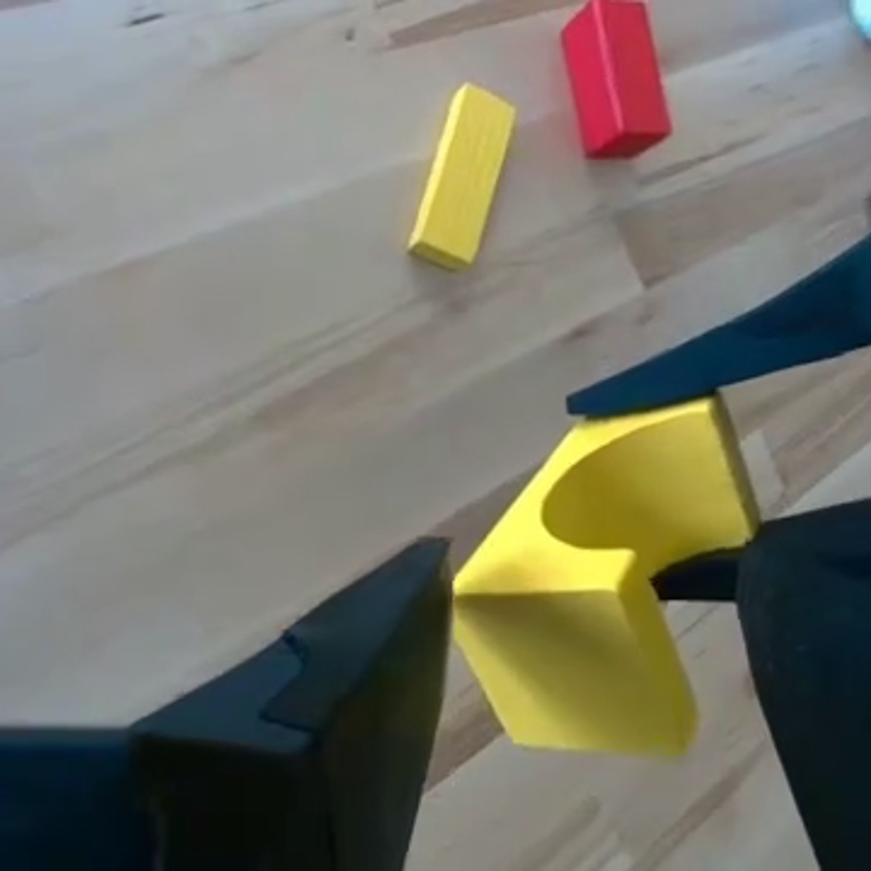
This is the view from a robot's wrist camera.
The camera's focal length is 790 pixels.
The yellow arched block is at a depth of 10.9 centimetres.
